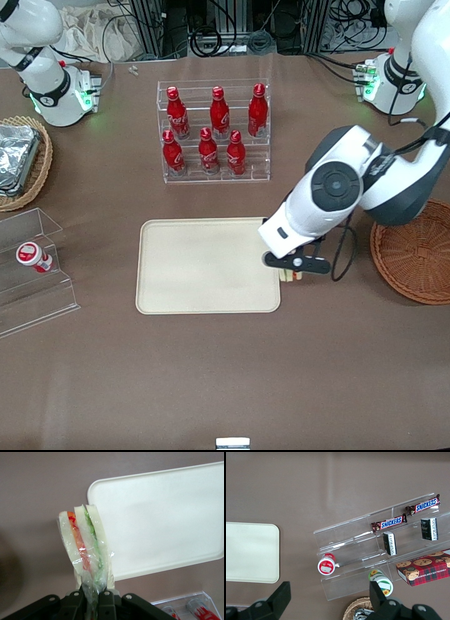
- farther target (point (25, 466), the sandwich near (84, 547)): point (25, 466)
- point (79, 468) depth: 30.2 cm
- point (71, 513) distance from lens: 14.6 cm
- range to point (166, 483): 33.2 cm
